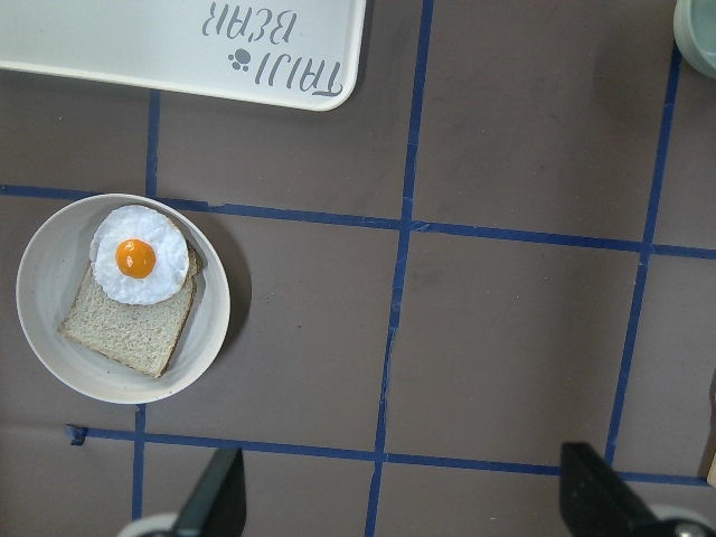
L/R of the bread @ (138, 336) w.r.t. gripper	left
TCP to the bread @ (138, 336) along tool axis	33 centimeters
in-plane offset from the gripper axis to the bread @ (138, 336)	22 centimeters left, 4 centimeters down
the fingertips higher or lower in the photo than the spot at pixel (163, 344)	lower
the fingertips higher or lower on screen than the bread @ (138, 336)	lower
